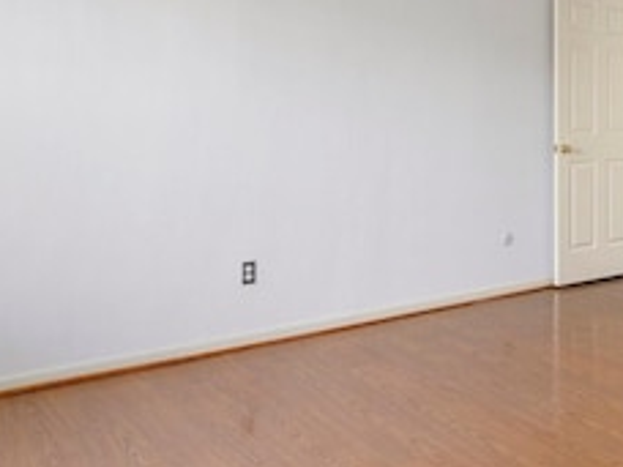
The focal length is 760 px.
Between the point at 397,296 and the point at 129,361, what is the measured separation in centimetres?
147

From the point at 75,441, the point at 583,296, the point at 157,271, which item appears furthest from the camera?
the point at 583,296

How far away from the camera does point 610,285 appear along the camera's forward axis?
200 inches

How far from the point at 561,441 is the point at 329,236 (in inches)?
78.4

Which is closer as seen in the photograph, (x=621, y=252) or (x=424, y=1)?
(x=424, y=1)

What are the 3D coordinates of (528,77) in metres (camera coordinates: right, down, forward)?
(1.46, -1.04, 4.87)

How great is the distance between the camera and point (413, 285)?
15.3ft

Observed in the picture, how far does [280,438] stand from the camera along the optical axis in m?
3.06

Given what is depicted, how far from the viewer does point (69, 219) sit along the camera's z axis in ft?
12.6

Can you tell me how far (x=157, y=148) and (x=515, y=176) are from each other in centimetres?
226

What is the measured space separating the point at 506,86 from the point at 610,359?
80.1 inches

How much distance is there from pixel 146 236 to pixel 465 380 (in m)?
1.68

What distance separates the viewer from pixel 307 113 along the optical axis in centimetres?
426

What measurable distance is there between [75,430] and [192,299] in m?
0.94

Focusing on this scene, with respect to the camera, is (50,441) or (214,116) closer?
(50,441)

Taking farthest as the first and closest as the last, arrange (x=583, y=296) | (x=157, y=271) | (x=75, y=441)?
(x=583, y=296) > (x=157, y=271) > (x=75, y=441)

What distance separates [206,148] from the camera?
13.3 feet

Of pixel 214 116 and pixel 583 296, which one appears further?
pixel 583 296

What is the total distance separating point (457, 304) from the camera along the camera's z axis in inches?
188

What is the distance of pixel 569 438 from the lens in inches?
108

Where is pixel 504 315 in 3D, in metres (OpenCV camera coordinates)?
(1.16, 0.49, 4.48)

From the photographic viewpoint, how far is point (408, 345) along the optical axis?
4.07 metres

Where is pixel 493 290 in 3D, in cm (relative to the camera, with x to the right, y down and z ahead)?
(120, 38, 491)
